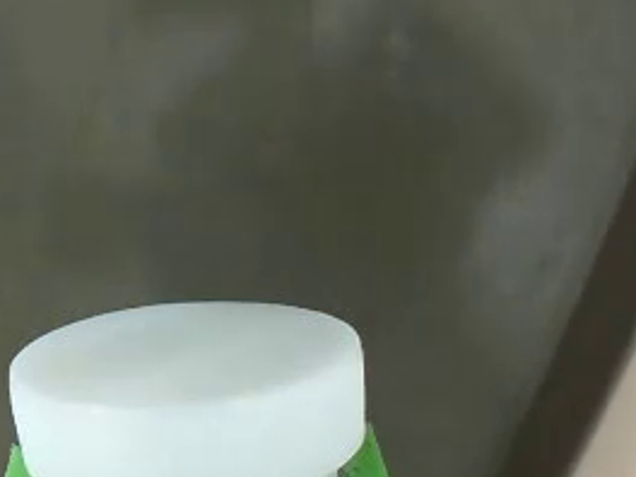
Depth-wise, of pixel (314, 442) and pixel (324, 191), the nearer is pixel (314, 442).
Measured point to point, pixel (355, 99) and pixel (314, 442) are 194 millimetres apart.
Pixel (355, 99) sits 305 millimetres from the camera.
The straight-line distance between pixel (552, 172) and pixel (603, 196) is 21 millimetres.
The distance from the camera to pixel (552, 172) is 309 millimetres.
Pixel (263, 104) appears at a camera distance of 306 millimetres.
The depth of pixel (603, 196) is 310 millimetres.
